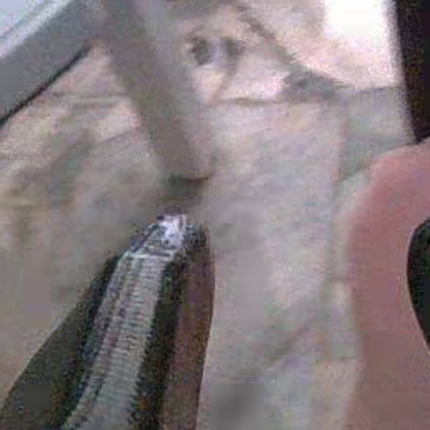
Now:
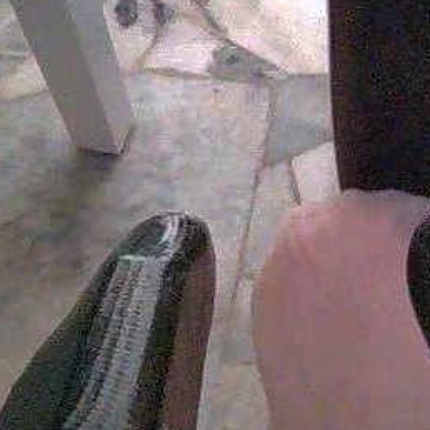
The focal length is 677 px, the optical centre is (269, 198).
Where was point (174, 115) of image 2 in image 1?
[253, 139]
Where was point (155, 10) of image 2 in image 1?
[227, 48]
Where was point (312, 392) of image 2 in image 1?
[409, 342]
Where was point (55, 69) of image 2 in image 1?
[145, 105]
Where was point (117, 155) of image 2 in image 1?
[205, 180]
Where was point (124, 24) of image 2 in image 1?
[199, 63]
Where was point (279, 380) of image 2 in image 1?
[378, 337]
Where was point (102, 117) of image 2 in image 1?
[189, 145]
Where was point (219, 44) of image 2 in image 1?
[289, 70]
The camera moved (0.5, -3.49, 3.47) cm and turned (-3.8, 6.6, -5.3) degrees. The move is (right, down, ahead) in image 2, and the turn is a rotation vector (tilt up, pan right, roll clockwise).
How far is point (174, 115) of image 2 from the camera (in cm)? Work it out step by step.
Same point in image 1: (253, 139)
Lens distortion: small
With the camera's turn undone = (253, 139) rotated by (3.8, -6.6, 5.3) degrees = (182, 88)
Shift in y = 88 - 115 = -27 px
Pixels from centre = 88 - 198 = -110 px
Depth = (focal length * move down - pixels from centre * move ahead) / shift = (677 * (-3.49) - (-110) * 3.47) / (-27) = (-2362.73 - (-381.7)) / (-27) = -1981.03 / (-27) = 73.4 cm
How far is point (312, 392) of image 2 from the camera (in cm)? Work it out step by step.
Same point in image 1: (409, 342)
Lens distortion: small
With the camera's turn undone = (409, 342) rotated by (3.8, -6.6, 5.3) degrees = (317, 302)
Shift in y = 302 - 392 = -90 px
Pixels from centre = 302 - 198 = 104 px
Depth = (focal length * move down - pixels from centre * move ahead) / shift = (677 * (-3.49) - 104 * 3.47) / (-90) = (-2362.73 - 360.88) / (-90) = -2723.61 / (-90) = 30.3 cm
